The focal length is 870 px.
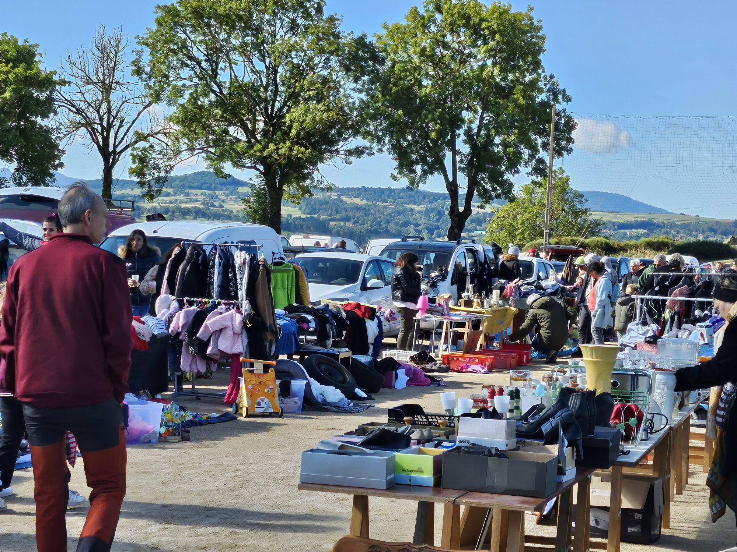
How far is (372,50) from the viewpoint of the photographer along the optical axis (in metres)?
41.2

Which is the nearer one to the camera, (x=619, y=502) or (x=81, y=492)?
(x=619, y=502)

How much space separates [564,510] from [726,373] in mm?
1407

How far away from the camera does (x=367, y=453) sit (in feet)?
12.4

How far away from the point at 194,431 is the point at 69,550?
12.8ft

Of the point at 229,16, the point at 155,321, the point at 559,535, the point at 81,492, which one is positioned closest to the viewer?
the point at 559,535

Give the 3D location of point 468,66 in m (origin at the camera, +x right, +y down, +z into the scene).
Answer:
(4.72, -9.94, 41.44)

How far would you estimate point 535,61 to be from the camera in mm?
41250

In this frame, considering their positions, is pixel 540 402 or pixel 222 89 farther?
pixel 222 89

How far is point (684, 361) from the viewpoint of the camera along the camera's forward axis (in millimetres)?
6809

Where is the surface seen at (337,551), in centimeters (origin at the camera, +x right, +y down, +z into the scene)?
(-13, 117, 371)

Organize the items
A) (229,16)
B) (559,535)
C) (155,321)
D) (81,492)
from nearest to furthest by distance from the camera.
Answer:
(559,535) < (81,492) < (155,321) < (229,16)

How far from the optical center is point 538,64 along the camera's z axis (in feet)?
136

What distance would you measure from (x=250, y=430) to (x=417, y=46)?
35257 mm

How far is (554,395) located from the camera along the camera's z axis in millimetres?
4930

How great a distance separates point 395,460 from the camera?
3717mm

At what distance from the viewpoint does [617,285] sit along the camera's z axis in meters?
18.0

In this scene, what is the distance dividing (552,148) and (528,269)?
55.8 ft

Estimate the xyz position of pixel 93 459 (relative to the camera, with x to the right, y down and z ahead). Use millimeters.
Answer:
(-1272, 850, 4047)

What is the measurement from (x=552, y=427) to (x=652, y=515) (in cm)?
207

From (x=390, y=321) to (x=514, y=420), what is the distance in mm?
12266

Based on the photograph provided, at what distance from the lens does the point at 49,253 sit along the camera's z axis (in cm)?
409

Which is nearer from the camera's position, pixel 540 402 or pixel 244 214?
pixel 540 402
